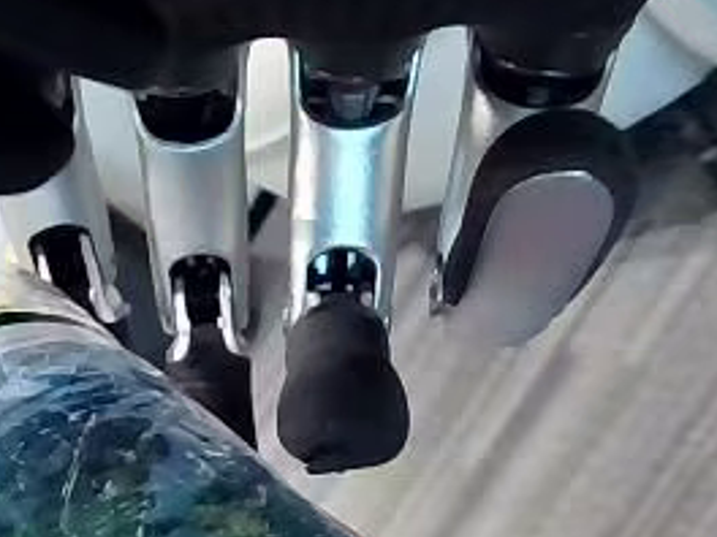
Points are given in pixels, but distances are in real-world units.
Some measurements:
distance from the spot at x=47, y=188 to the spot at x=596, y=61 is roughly 103mm
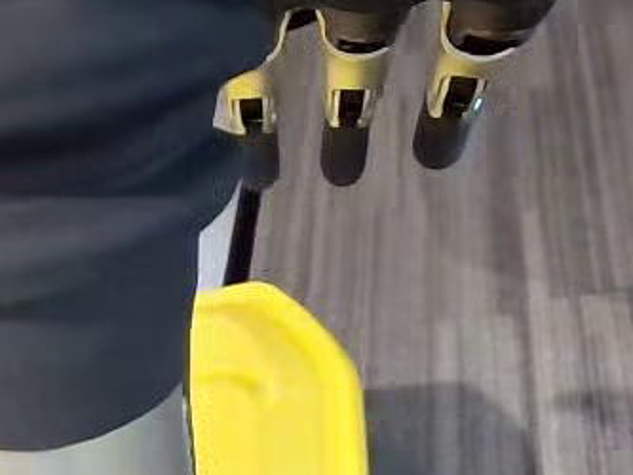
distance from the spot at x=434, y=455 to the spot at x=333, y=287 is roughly 269mm
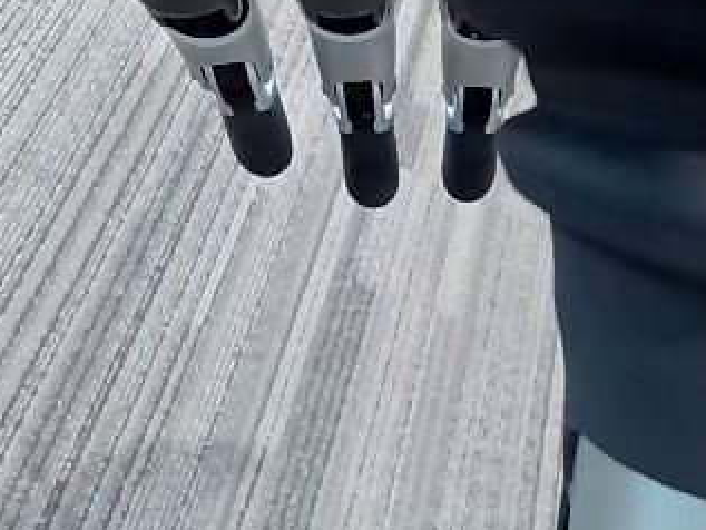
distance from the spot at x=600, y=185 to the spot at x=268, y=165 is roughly 141mm
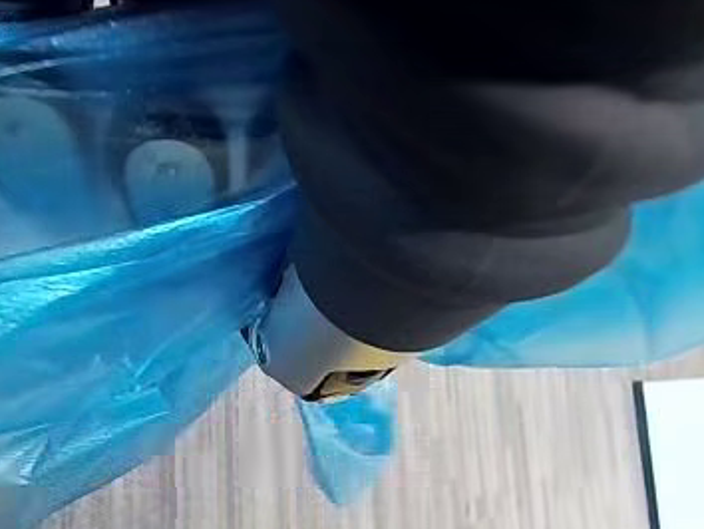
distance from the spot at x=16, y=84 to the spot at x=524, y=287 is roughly 82mm
